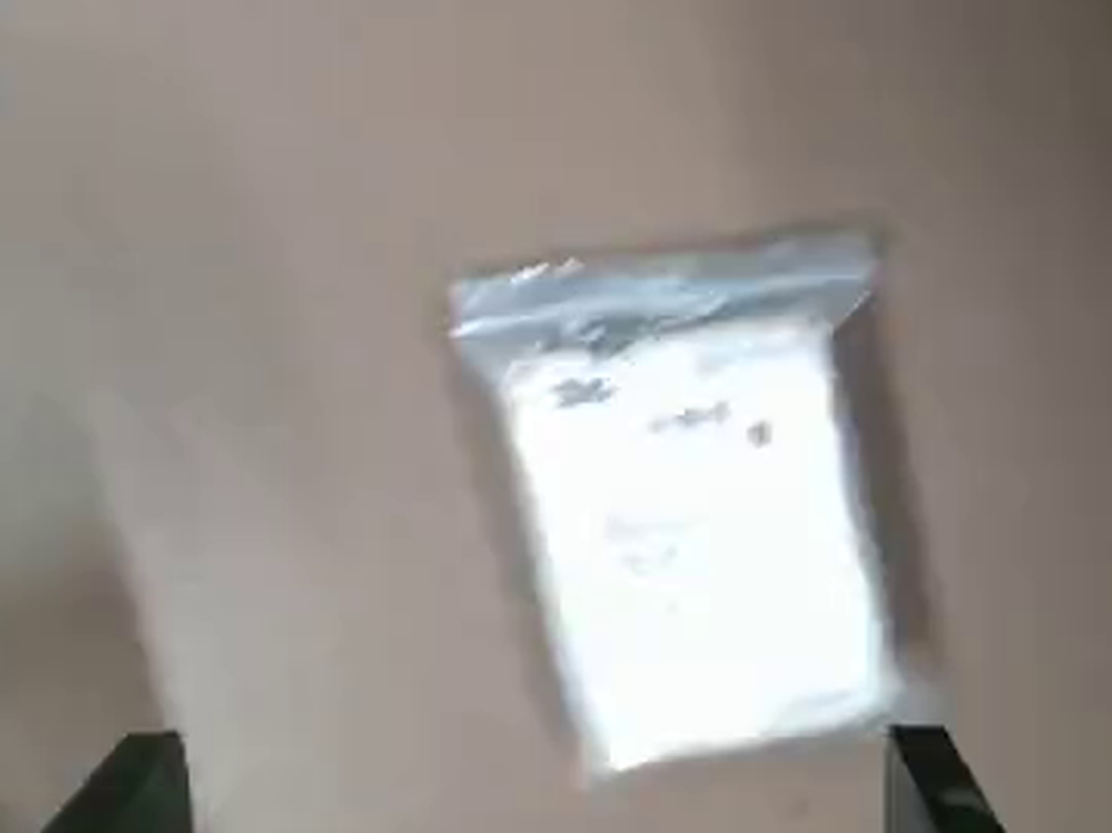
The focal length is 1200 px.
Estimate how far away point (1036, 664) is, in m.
0.292
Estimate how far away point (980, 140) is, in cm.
27.4
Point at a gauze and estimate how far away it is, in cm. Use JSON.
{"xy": [701, 490], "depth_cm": 27.7}
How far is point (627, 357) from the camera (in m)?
0.279
